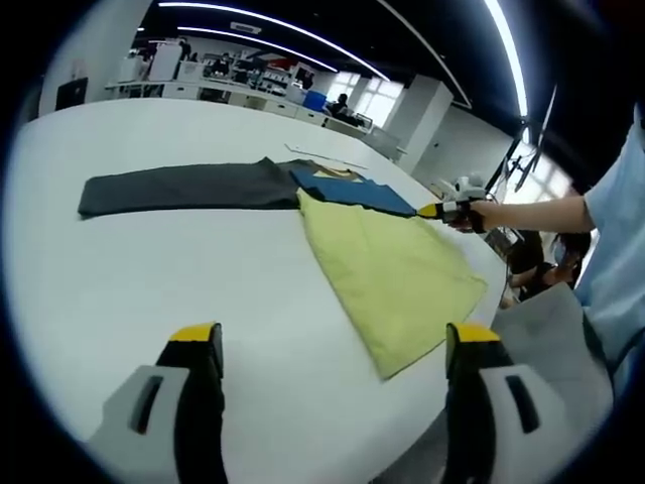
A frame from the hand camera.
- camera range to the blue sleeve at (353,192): 0.41 m
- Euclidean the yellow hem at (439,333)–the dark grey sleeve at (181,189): 0.36 m
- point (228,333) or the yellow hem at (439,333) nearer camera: point (228,333)
